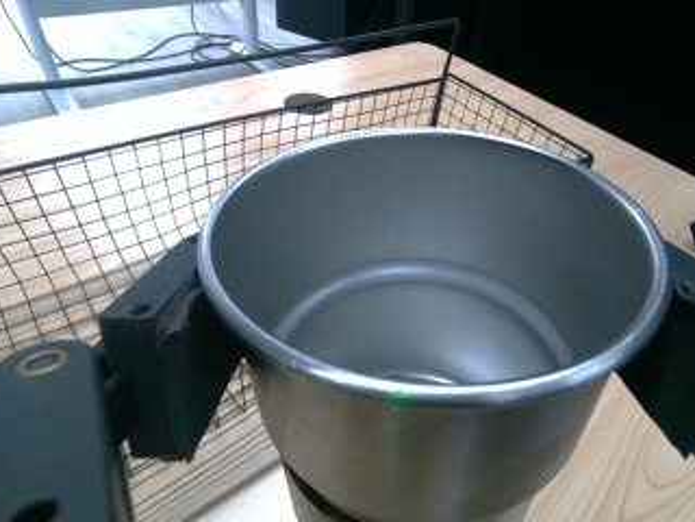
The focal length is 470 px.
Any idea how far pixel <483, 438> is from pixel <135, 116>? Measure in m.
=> Approx. 0.469 m
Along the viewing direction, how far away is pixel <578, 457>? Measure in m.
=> Approx. 0.226 m
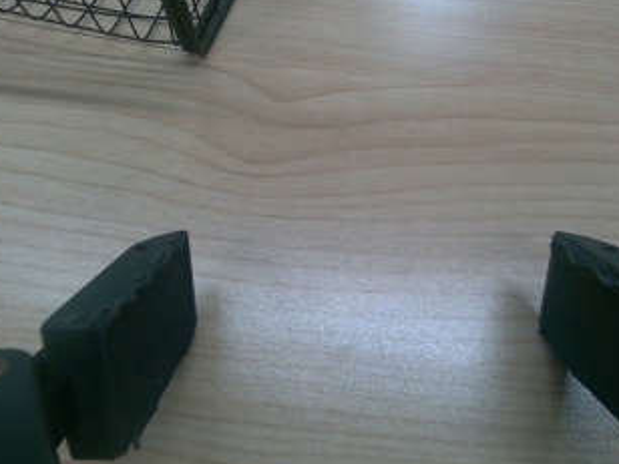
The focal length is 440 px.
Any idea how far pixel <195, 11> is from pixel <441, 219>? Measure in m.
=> Approx. 0.110 m
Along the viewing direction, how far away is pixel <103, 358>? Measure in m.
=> Approx. 0.059 m
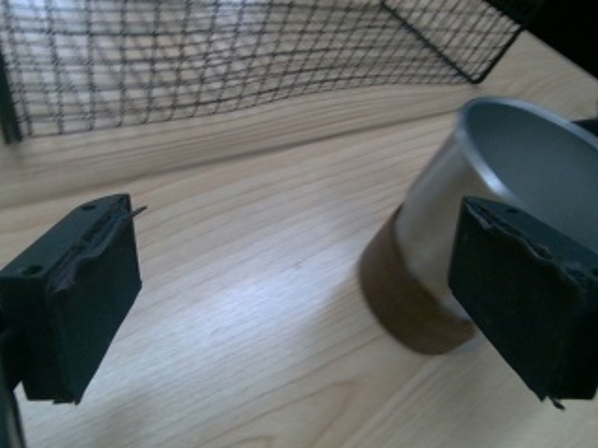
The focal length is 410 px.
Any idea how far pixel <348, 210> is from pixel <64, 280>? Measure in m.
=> Approx. 0.168 m
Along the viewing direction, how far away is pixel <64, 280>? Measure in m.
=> Approx. 0.067 m
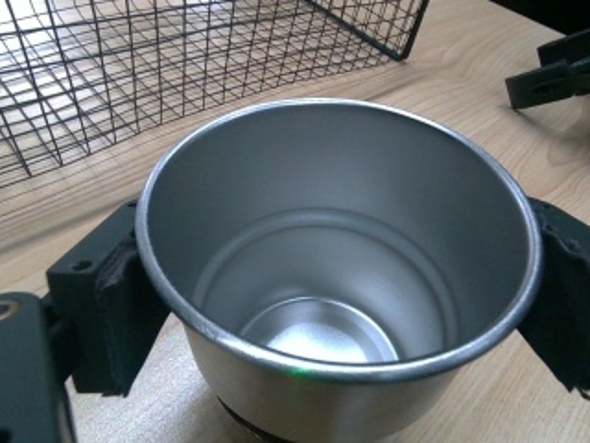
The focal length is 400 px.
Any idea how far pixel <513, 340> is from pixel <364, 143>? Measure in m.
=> Approx. 0.114 m
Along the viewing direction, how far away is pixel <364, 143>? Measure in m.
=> Approx. 0.106 m
